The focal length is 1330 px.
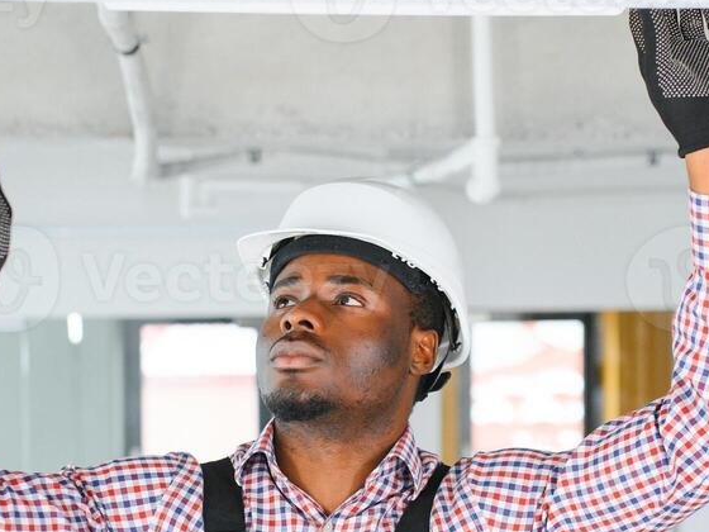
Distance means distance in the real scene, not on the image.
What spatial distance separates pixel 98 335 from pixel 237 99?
201 centimetres

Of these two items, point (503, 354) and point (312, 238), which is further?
point (503, 354)

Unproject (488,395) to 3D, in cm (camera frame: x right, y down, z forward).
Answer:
(71, 69, 696)

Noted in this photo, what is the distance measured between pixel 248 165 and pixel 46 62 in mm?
1417

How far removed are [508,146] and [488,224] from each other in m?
1.69

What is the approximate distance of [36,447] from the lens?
4985mm

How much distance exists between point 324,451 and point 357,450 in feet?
0.14

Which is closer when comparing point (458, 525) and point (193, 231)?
point (458, 525)

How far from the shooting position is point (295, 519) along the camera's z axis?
5.45ft

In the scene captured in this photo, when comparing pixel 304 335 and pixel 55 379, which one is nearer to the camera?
pixel 304 335

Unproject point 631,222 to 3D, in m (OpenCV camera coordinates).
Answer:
(1.03, -0.16, 4.90)

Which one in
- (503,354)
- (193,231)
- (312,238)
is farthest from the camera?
(503,354)

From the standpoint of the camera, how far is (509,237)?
490cm

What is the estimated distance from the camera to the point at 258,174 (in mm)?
4768

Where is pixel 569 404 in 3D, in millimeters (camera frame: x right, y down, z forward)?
(1144, 739, 6995)

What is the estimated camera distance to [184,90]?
3.18m

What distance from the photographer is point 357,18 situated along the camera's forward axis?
124 inches

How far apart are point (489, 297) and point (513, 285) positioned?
3.9 inches

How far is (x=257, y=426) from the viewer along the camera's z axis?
5018 millimetres

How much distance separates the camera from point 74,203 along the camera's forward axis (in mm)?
4858

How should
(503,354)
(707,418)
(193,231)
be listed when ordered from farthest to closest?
(503,354)
(193,231)
(707,418)

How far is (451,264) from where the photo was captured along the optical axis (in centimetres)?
178

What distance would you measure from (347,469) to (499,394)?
5335mm
